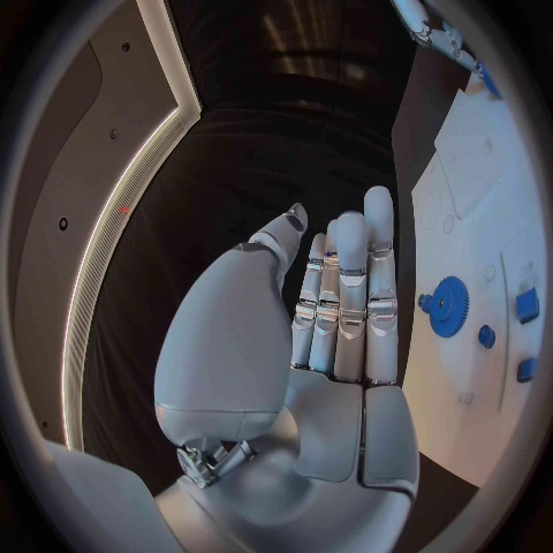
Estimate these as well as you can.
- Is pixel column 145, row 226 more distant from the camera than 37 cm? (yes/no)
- Yes
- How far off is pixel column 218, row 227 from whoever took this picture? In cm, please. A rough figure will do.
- 70 cm
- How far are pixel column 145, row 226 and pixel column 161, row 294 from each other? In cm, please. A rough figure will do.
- 47 cm
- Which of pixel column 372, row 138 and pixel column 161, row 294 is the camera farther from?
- Pixel column 372, row 138
